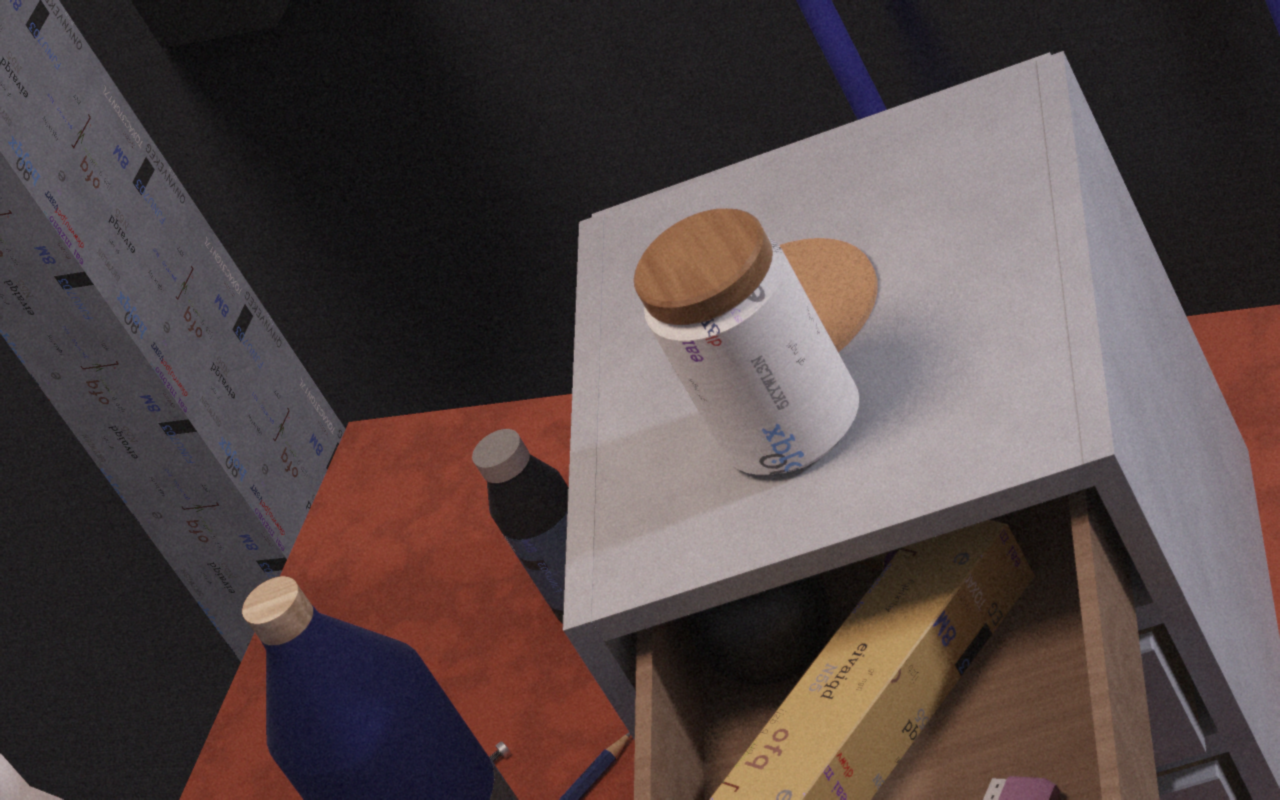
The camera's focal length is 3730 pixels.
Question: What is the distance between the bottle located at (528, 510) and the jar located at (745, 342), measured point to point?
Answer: 0.47 m

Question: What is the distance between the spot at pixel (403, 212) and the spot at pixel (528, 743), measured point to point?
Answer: 1.74 m

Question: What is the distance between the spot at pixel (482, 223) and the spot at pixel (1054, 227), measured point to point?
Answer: 1.99 m

